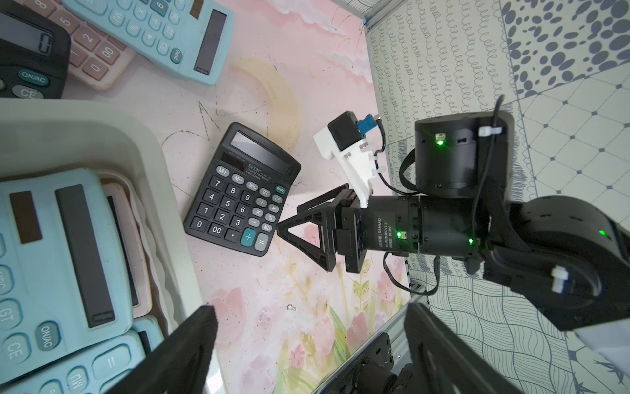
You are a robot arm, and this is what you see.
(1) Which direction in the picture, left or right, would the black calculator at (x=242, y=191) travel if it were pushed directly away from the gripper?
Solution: left
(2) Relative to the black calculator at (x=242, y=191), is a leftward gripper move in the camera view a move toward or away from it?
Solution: toward
